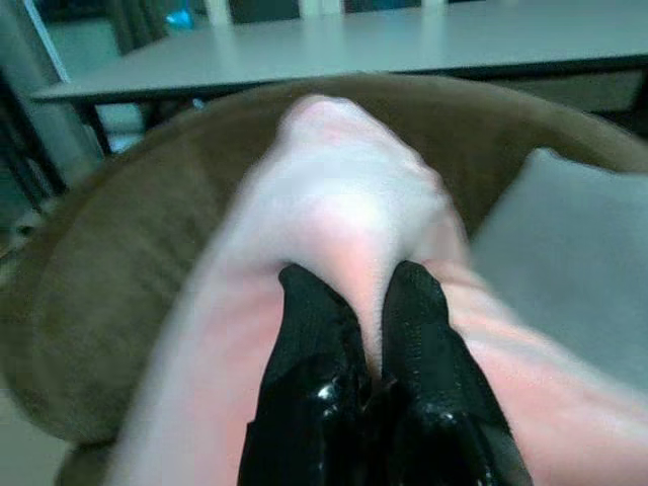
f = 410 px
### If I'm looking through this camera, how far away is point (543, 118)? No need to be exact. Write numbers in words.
forty-nine centimetres

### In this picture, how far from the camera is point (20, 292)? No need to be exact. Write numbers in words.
forty-nine centimetres

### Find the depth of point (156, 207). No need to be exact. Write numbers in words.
fifty-five centimetres

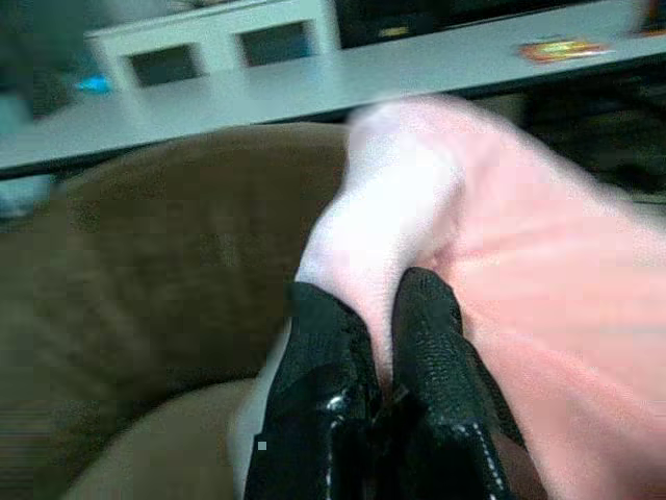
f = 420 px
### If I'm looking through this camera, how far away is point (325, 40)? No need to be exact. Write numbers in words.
one hundred twenty-seven centimetres

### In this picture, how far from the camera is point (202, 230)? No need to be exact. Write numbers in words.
sixty-one centimetres

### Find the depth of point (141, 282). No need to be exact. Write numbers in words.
sixty-one centimetres

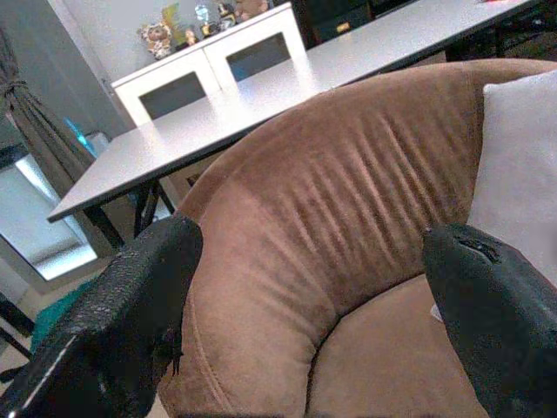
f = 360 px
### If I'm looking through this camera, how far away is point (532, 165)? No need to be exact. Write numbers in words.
forty-seven centimetres

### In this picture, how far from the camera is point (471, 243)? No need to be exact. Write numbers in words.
eight centimetres

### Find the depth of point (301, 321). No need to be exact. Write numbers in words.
sixty centimetres

